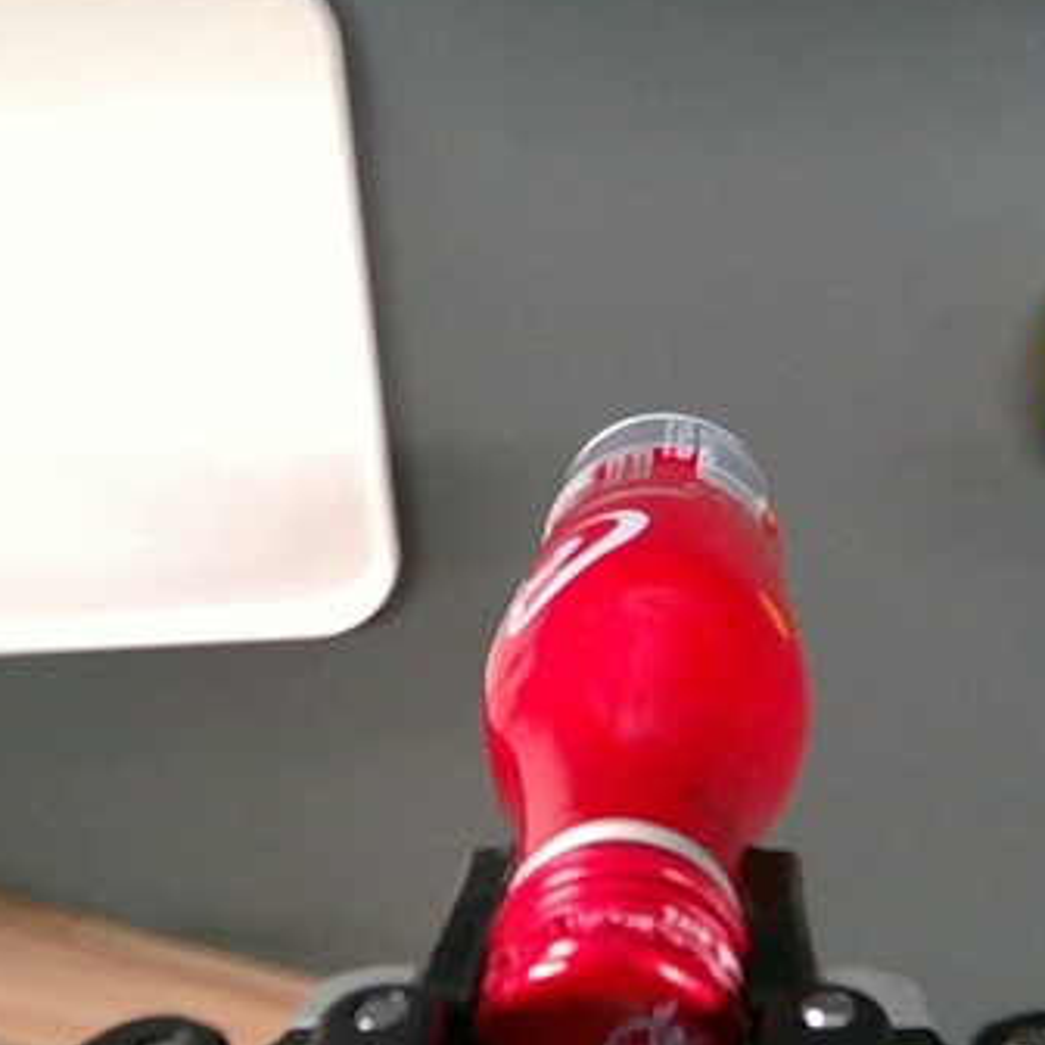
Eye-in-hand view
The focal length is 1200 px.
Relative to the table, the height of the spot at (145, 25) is 0.0 inches.
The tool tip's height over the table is 13.8 inches.
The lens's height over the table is 19.1 inches.
